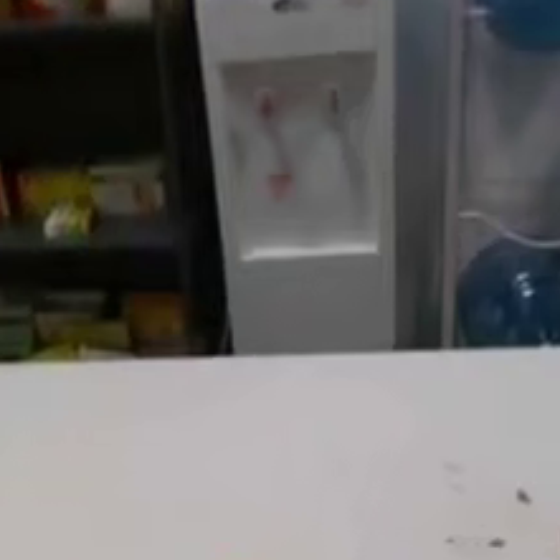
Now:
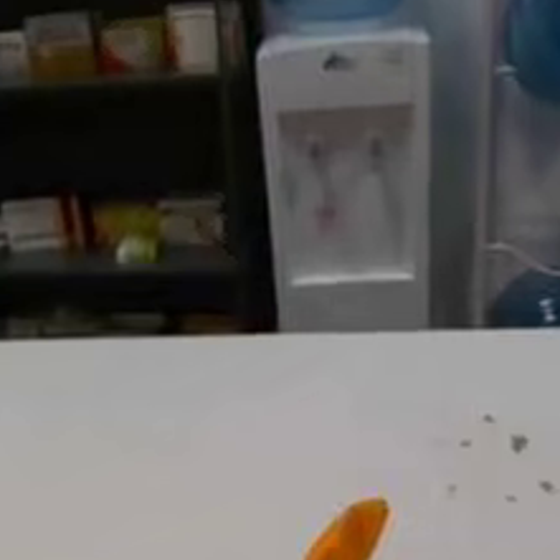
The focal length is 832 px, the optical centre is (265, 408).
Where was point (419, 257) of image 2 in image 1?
[383, 228]
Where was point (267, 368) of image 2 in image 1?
[202, 418]
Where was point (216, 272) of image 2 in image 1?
[158, 248]
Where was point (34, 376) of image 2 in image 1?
out of view
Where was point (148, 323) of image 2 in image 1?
[86, 303]
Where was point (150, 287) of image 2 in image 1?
[86, 259]
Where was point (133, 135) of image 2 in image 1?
[59, 91]
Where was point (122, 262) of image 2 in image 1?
[52, 236]
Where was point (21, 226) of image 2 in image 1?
out of view
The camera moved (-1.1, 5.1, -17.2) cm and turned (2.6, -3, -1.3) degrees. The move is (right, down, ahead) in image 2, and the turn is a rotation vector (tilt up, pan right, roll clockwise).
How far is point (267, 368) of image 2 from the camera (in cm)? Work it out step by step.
In image 1: (202, 418)
Lens distortion: small
Corrected for the turn = (202, 418) rotated by (-2.6, 3, 1.3) degrees = (245, 455)
Shift in y = 455 − 368 = 87 px
Pixels from centre = 455 − 408 = 47 px
Depth = (focal length × move down − pixels from centre × move ahead) / shift = (832 × 5.1 − 47 × (-17.2)) / 87 = (4243.2 − (-808.4)) / 87 = 5051.6 / 87 = 58.1 cm
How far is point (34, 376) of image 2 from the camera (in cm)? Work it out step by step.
In image 1: out of view, so can't triangulate
Depth ≈ 61.1 cm
